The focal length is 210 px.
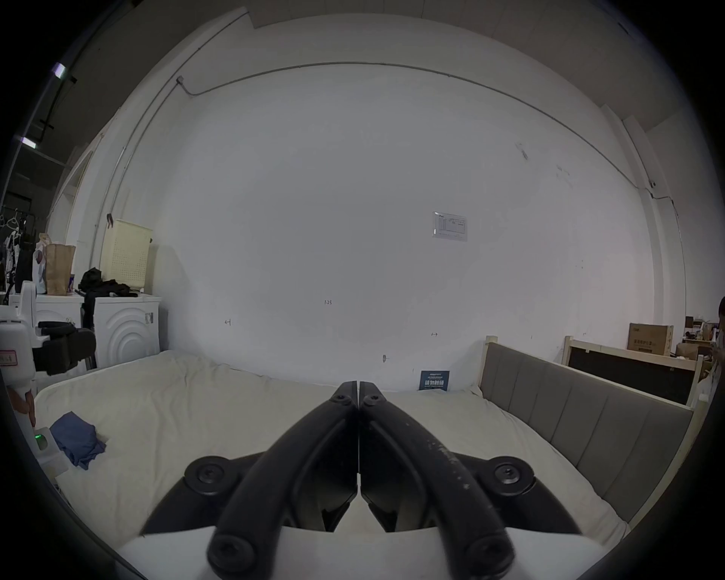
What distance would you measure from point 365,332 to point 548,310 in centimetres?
131.0

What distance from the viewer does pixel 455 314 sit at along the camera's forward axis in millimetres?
1160

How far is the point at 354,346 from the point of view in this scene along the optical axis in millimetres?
1155

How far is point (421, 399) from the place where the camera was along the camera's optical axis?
3.242 feet

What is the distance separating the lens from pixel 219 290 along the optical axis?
1.175m

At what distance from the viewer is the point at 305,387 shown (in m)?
1.024

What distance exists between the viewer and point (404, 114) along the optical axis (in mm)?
1200

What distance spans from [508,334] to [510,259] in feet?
1.588

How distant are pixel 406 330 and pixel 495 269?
0.684 meters

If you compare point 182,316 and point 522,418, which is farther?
point 182,316

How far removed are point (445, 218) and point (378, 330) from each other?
2.536ft

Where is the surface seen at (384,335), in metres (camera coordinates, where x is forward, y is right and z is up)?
(1.157, 0.117, -0.246)

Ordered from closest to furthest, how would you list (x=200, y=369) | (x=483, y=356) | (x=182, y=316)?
(x=200, y=369), (x=483, y=356), (x=182, y=316)

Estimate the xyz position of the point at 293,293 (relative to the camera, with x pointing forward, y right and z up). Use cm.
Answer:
(117.0, -39.1, -1.6)

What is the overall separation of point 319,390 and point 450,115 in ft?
6.797

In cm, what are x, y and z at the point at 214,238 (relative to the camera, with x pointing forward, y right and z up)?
(118.9, -99.2, 35.0)

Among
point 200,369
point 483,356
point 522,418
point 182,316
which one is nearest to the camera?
point 522,418

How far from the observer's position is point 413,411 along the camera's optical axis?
85.5 cm

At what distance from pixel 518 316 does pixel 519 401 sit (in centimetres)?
67.5

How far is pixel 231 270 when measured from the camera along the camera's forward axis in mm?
1179

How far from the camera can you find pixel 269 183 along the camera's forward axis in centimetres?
119.6

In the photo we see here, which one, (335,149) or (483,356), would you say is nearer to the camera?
(483,356)

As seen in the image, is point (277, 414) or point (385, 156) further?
point (385, 156)
